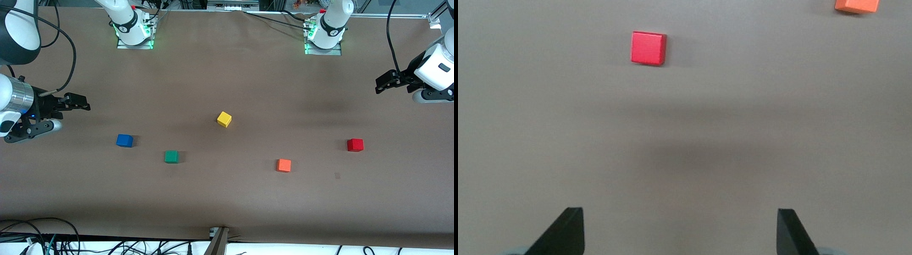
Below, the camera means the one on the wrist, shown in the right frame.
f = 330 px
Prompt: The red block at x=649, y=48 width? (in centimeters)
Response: About 5 cm

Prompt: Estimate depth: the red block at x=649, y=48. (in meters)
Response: About 0.52 m

